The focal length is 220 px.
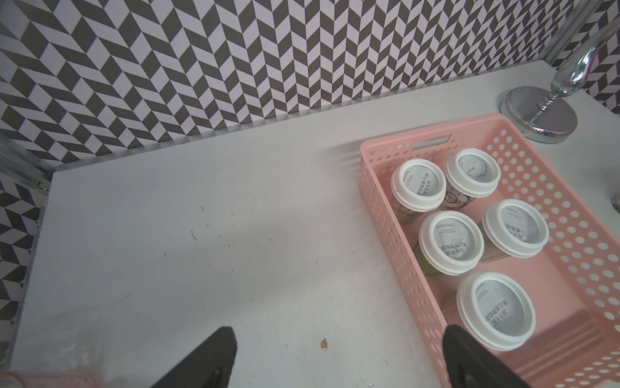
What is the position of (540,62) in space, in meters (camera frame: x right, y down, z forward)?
(0.579, -0.376, 0.594)

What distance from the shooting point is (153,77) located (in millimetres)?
335

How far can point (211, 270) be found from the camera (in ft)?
0.979

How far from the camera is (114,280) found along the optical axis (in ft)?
0.943

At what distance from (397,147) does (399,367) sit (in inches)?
10.65

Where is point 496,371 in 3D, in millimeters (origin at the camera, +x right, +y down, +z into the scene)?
(49, 45, 63)

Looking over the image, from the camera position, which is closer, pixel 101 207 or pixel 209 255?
pixel 209 255

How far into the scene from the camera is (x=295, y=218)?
34.1 cm

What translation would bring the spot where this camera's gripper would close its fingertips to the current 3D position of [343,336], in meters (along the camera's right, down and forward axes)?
(0.019, 0.099, 0.174)

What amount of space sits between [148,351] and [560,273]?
56.0 centimetres

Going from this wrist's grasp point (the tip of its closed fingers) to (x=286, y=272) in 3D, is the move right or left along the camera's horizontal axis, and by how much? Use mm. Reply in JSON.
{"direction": "left", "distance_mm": 58}

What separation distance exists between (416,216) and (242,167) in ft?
0.968

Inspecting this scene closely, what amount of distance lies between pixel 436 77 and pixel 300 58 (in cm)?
35.1

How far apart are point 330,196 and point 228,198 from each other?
0.549 ft

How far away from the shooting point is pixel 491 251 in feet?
0.933

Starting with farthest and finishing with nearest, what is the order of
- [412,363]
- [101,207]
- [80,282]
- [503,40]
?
1. [503,40]
2. [101,207]
3. [80,282]
4. [412,363]

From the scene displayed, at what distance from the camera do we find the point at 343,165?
0.396m

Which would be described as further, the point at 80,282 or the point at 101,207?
the point at 101,207

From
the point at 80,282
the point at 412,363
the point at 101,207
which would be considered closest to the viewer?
the point at 412,363

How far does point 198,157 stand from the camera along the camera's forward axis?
38.7 centimetres

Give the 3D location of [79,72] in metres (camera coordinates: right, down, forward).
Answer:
(-0.344, -0.174, 0.301)

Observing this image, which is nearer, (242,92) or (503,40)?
(242,92)

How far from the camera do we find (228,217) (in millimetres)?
338

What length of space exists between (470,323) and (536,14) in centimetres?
68.2

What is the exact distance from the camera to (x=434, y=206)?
0.911 ft

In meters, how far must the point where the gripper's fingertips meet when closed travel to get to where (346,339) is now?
0.201

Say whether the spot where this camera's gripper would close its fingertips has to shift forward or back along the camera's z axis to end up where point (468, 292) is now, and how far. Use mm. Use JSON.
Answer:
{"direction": "forward", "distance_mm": 134}
